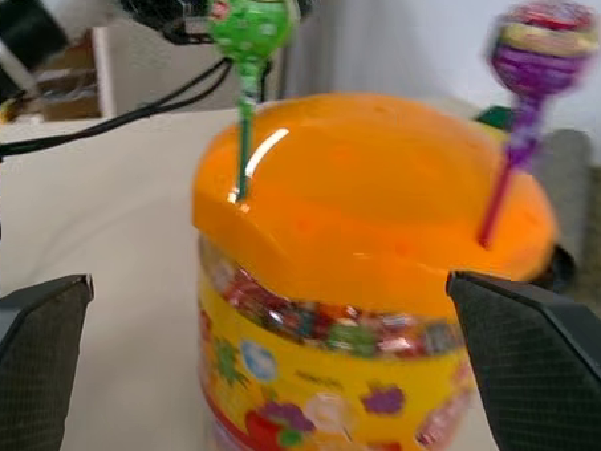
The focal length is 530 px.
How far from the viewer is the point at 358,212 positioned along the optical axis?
0.596 ft

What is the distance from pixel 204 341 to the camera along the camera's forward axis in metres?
0.236

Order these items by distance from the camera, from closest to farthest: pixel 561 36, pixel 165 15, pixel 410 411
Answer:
pixel 561 36, pixel 410 411, pixel 165 15

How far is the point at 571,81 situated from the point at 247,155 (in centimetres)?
9.9

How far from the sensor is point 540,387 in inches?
2.97

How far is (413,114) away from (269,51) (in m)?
0.096

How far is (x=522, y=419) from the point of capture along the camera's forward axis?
3.12 inches

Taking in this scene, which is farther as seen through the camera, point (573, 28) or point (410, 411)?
point (410, 411)

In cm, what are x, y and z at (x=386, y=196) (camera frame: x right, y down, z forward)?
(2.9, -1.0, 18.6)

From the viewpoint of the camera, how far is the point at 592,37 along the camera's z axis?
5.91 inches

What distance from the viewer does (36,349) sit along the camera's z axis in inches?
2.79

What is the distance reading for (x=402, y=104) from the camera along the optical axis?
0.253 metres

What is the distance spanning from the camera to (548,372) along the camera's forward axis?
74 millimetres

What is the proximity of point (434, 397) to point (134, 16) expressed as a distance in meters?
0.310

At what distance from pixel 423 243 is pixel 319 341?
5.2 cm

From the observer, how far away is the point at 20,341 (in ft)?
0.216

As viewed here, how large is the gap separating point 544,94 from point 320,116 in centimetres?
10.0

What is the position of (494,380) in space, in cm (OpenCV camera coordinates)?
(3.2, 2.6, 8.9)

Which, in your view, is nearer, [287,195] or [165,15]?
[287,195]

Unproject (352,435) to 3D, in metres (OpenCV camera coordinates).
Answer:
(0.021, 0.088, 0.215)

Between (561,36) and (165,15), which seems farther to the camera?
(165,15)

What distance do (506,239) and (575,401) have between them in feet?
0.384

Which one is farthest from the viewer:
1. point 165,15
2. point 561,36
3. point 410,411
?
point 165,15
